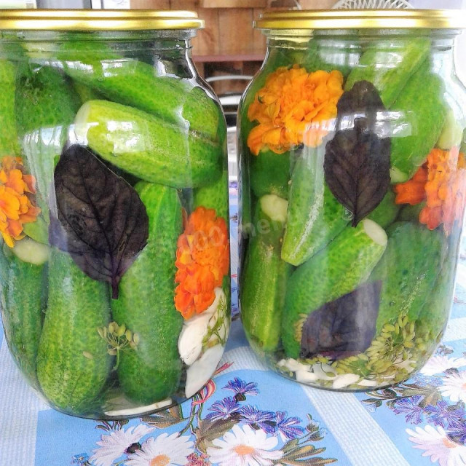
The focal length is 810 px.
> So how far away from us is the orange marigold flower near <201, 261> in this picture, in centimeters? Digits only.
34.0
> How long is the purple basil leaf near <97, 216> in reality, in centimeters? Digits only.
6.1
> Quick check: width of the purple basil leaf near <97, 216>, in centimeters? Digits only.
3.8
